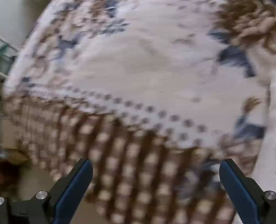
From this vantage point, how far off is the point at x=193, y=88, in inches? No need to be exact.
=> about 9 inches
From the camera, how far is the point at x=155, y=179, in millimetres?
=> about 215 millimetres
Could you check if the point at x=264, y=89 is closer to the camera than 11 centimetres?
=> no
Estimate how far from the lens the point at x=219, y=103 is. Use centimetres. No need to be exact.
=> about 21 centimetres
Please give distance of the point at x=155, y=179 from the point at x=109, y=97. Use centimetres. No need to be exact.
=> about 15 centimetres
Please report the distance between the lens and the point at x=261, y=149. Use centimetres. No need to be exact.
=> about 17 centimetres
